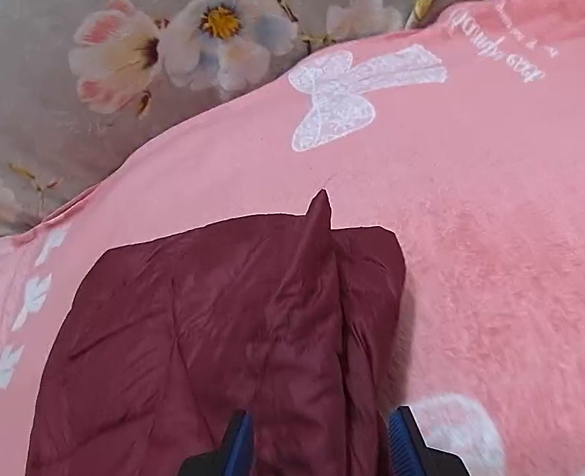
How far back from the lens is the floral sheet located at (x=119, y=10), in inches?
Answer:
20.4
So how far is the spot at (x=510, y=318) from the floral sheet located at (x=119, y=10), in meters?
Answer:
0.643
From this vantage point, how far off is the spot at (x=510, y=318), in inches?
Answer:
7.7
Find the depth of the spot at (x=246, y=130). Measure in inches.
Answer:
22.4
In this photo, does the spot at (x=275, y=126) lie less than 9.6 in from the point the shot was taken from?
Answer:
no
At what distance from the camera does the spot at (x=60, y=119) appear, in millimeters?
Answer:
624
